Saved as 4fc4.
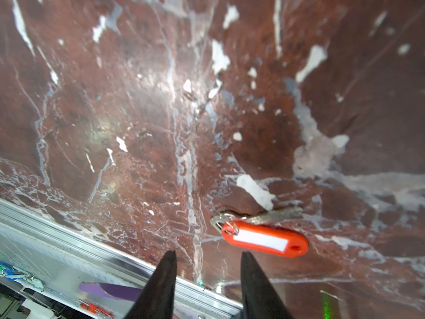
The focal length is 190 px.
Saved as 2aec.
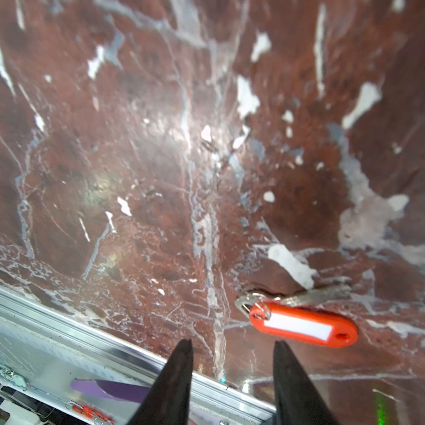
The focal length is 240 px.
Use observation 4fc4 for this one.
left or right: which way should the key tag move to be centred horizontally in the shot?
left
